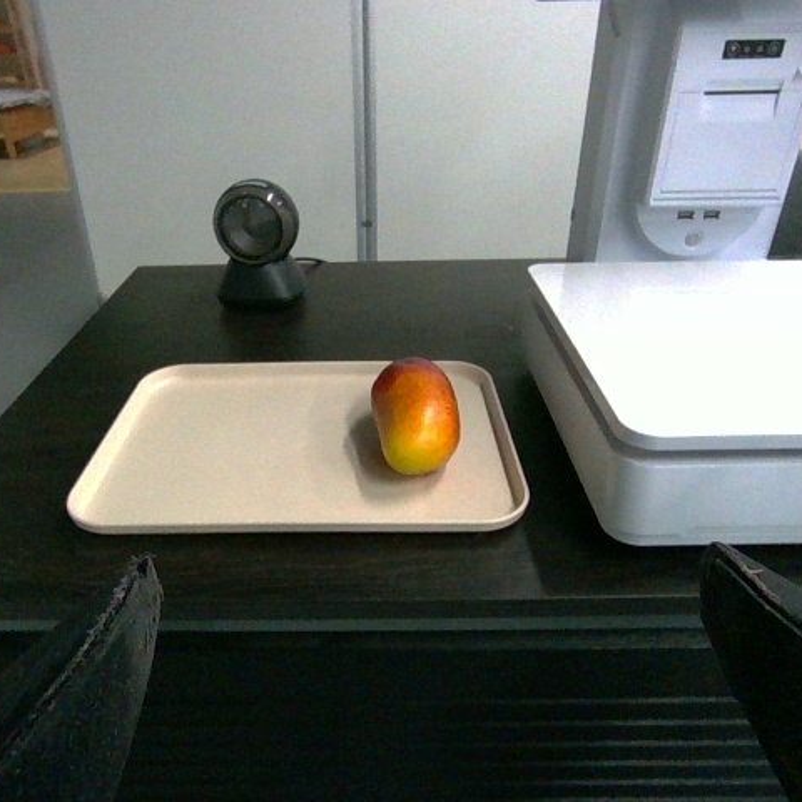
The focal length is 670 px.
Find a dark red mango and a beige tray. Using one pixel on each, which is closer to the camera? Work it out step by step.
Dark red mango: pixel (416, 418), depth ≈ 44.4 cm
Beige tray: pixel (234, 453), depth ≈ 50.0 cm
Comparison: 44.4 < 50.0
Closer: dark red mango
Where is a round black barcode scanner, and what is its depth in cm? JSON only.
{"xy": [256, 243], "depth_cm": 72.6}
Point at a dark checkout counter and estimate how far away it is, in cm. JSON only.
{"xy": [34, 500], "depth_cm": 46.2}
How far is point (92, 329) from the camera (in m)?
0.708
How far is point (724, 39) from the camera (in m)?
0.533
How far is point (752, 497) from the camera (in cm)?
36.4
